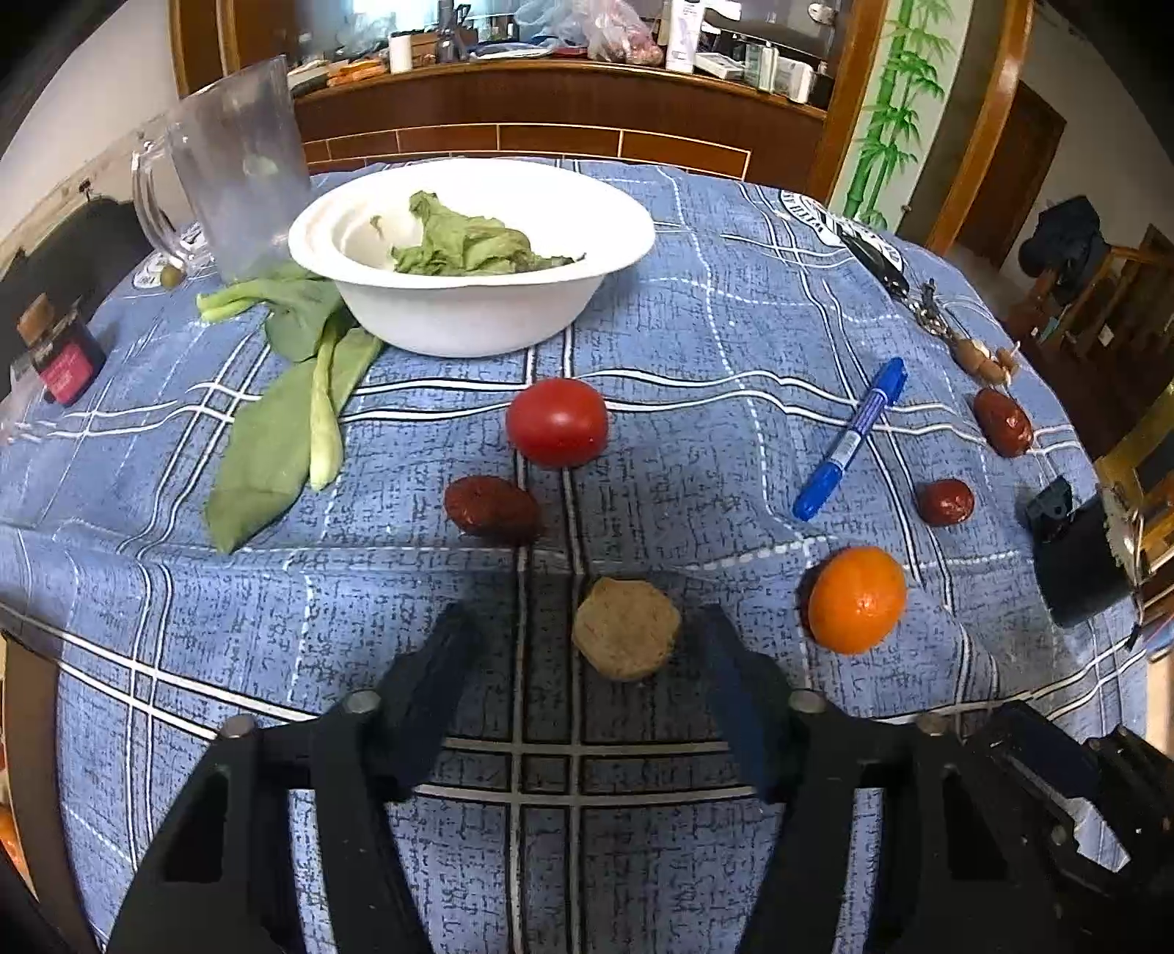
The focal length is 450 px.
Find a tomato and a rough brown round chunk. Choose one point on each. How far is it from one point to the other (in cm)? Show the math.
Tomato: at (556, 422), depth: about 13.6 cm
Rough brown round chunk: at (625, 627), depth: about 11.1 cm
Difference in the image plane: about 5.9 cm
Depth difference = 13.6 - 11.1 = 2.5 cm
Total distance = sqrt(difference in the image plane^2 + depth difference^2) = sqrt(5.9^2 + 2.5^2) = 6.4 cm
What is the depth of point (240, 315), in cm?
19.2
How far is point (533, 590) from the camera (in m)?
0.128
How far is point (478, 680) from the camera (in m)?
0.114
